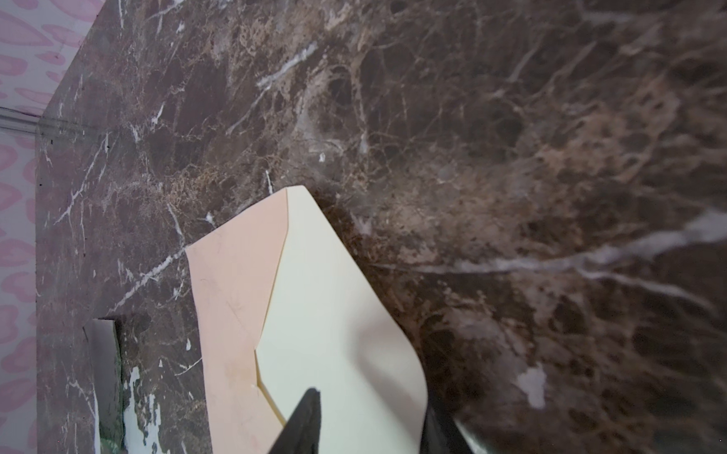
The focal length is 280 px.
- At what distance from the camera does pixel column 485, row 414 appear in inches?
- About 3.6 inches from the camera.
- Need the closer of pixel column 162, row 50 and pixel column 358, row 314 to the camera.
- Pixel column 358, row 314 is in front.
- Which sits closer to the camera, pixel column 146, row 114 or pixel column 254, row 86, in this frame?
- Going with pixel column 254, row 86.
- Please report the distance between the lens and pixel column 69, row 324. (Unit: inches)
- Somewhere near 15.6 inches.
- Tell me the distance from the viewpoint to pixel column 445, row 340. (Unit: inches)
- 3.9 inches.
- Estimate the distance that separates pixel column 146, row 114 and pixel column 69, row 324. (Unit: inches)
- About 13.4 inches.
